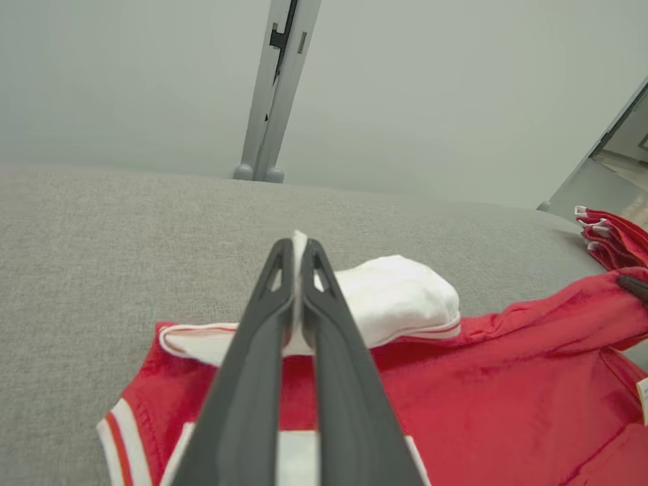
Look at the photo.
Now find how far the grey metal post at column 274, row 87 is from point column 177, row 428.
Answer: 58.4 cm
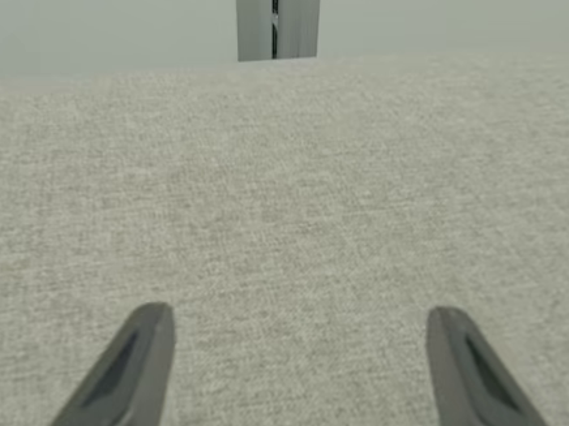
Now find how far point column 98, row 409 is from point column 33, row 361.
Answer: 5.4 cm
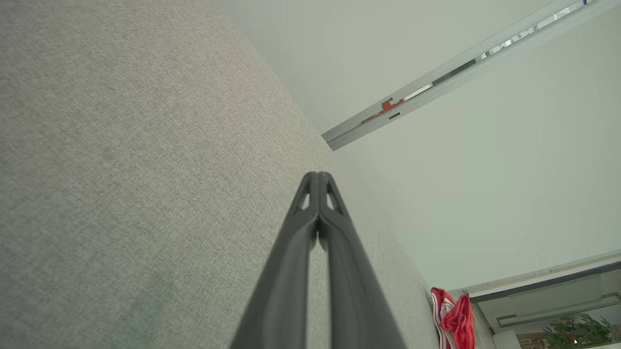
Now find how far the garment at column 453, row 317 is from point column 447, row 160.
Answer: 46.7 cm
